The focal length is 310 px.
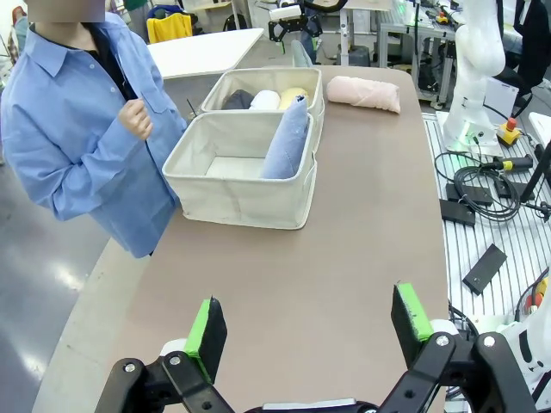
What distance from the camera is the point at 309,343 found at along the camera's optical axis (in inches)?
18.92

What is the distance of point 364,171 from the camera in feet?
2.343

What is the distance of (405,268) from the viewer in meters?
0.543

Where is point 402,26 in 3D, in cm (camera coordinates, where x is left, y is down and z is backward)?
(-100.6, -145.3, -201.0)

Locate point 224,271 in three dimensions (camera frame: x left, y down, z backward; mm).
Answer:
(97, 118, -589)

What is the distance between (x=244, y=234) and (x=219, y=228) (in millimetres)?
58

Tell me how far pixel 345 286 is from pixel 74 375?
157.6 cm

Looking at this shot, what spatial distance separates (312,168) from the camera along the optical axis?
0.663m

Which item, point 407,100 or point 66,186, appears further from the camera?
point 407,100

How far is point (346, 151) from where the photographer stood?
2.519 feet

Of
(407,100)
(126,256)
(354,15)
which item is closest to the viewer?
(407,100)

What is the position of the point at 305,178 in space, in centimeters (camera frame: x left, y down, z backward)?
(-5.9, -6.2, -59.9)

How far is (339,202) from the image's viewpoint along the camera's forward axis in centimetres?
66.4

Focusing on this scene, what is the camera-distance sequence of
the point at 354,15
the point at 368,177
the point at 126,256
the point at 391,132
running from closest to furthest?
the point at 368,177, the point at 391,132, the point at 126,256, the point at 354,15

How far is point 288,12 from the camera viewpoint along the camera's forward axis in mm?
697

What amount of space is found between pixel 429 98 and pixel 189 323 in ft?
8.979

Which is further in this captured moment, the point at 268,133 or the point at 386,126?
the point at 386,126

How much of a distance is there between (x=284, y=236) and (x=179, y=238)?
22.7 cm

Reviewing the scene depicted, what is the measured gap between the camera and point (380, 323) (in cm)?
48.5

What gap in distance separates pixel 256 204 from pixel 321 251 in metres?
0.155

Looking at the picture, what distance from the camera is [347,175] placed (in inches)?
27.97

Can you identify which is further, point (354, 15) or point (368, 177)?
point (354, 15)

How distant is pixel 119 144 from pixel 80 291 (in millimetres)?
1510
